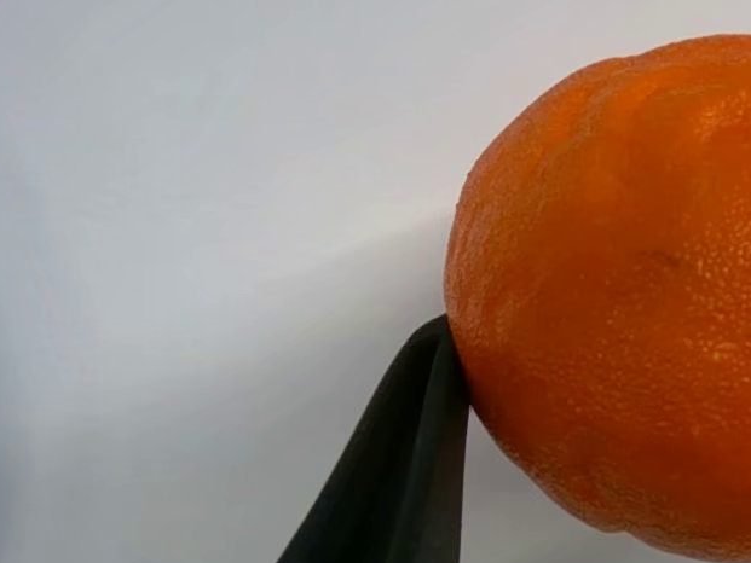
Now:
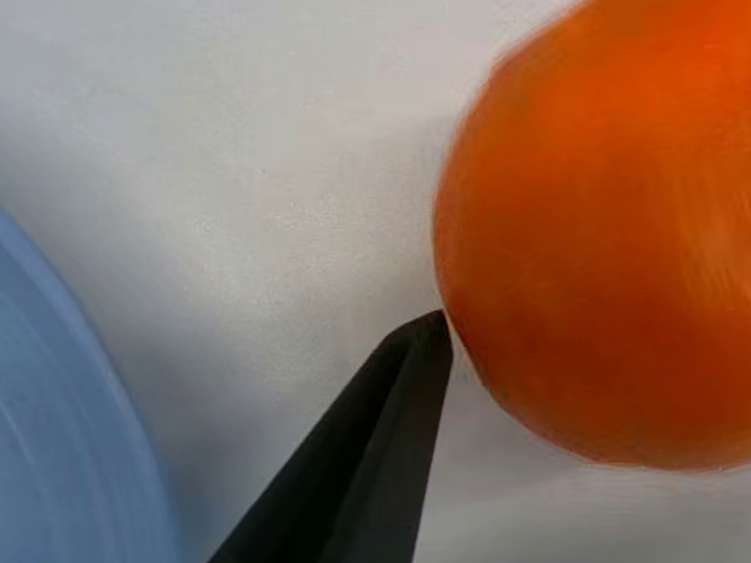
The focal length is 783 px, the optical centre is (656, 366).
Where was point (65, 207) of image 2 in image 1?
out of view
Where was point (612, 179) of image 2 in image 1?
moved
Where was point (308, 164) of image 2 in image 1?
out of view
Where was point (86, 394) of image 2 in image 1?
out of view
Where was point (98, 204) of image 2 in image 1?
out of view
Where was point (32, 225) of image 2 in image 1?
out of view
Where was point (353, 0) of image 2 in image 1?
out of view
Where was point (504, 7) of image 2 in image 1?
out of view
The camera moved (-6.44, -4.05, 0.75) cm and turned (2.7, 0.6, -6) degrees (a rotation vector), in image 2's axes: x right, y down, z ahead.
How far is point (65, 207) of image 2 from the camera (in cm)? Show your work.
Match in image 1: out of view, so can't triangulate
Depth ≈ 13.8 cm
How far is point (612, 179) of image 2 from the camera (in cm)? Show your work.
Match in image 1: it moved, so can't triangulate
Depth ≈ 8.2 cm
